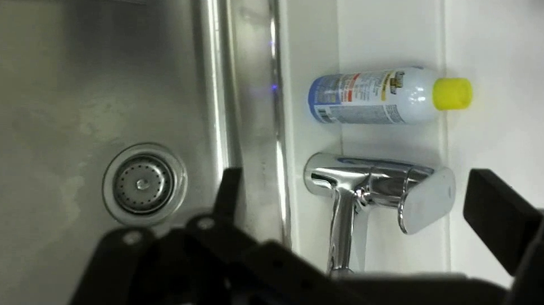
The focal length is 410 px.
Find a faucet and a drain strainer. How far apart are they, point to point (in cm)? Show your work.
Faucet: pixel (366, 182), depth: about 48.0 cm
Drain strainer: pixel (146, 178), depth: about 58.9 cm
Difference in the image plane: about 29.0 cm
Depth difference = 58.9 - 48.0 = 10.9 cm
Total distance = sqrt(difference in the image plane^2 + depth difference^2) = sqrt(29.0^2 + 10.9^2) = 31.0 cm
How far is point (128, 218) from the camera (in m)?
0.572
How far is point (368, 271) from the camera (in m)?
0.585
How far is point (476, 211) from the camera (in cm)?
15.1
